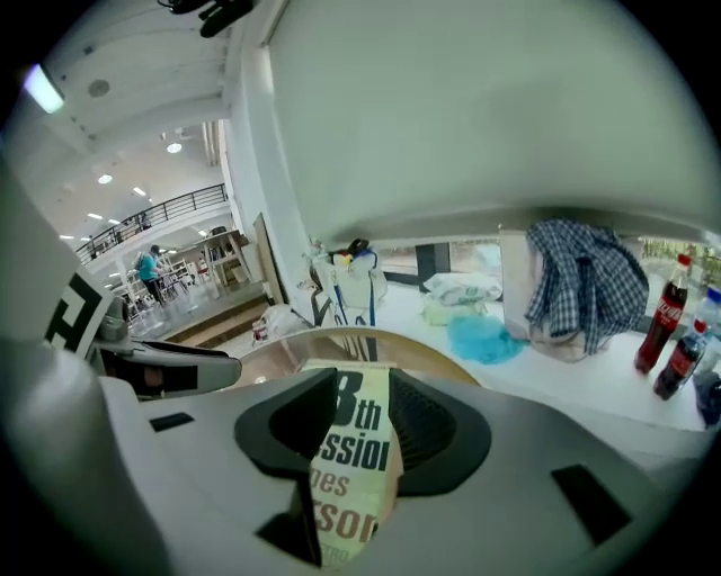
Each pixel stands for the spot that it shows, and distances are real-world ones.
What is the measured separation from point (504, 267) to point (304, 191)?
107.6 cm

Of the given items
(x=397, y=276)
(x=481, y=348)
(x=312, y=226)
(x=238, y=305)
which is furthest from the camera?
(x=238, y=305)

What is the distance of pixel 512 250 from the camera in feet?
0.938

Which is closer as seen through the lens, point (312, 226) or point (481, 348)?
point (481, 348)

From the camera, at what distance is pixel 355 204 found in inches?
26.07

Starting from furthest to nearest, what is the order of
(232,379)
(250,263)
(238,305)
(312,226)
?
(250,263) > (238,305) > (312,226) > (232,379)

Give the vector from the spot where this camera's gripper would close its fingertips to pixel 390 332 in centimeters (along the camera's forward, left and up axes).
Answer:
(27.3, -8.3, -5.3)

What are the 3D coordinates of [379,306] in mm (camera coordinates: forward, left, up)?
(644, -83, -77)

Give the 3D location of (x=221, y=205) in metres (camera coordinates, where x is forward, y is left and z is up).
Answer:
(5.481, 5.579, 3.340)

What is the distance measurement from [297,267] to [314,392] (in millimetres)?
1248

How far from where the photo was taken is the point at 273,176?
996 mm

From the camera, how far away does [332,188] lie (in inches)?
29.07

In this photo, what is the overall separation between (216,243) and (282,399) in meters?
3.008

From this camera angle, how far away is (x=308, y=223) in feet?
3.599

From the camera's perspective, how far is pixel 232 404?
5.5 centimetres

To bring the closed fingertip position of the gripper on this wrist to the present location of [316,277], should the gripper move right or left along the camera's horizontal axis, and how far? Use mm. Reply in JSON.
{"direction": "left", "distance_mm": 215}

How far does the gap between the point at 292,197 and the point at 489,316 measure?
130.8 centimetres

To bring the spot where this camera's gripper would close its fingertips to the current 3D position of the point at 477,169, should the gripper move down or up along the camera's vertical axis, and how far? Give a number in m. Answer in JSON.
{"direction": "up", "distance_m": 0.315}

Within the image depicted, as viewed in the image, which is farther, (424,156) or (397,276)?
(397,276)

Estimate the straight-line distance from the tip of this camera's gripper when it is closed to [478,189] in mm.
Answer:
442

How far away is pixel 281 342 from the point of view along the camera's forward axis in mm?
439

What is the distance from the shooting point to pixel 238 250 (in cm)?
198.7

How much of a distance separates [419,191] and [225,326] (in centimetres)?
201.1

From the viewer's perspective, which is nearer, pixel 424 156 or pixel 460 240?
pixel 424 156

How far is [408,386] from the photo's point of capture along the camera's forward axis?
0.257 ft

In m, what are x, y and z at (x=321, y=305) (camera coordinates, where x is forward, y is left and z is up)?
(0.850, 0.182, -0.097)

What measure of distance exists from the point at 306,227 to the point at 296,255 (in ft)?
0.732
